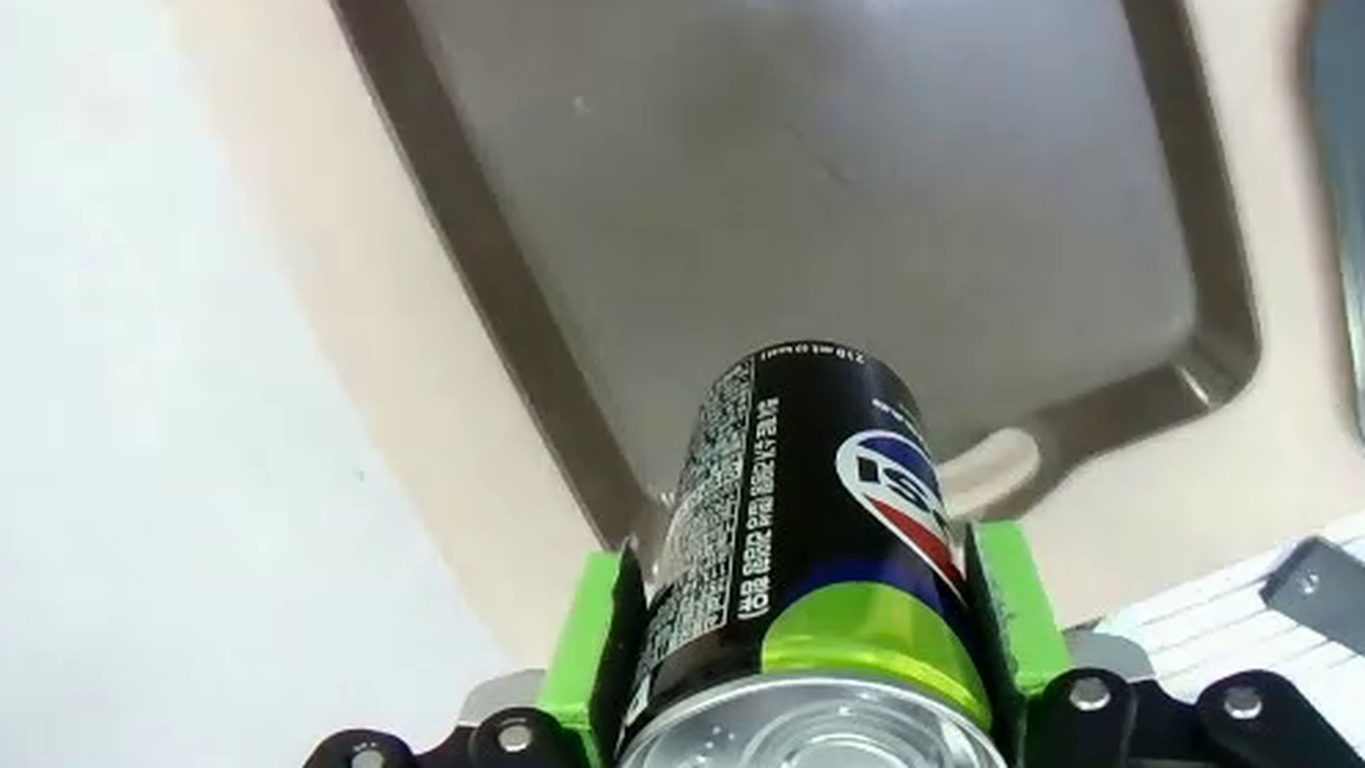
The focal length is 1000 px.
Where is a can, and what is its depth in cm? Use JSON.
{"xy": [813, 766], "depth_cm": 10.4}
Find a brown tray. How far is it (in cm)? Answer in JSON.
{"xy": [813, 50], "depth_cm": 35.8}
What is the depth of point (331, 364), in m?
0.415
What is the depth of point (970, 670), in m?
0.111
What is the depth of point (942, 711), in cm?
10.0
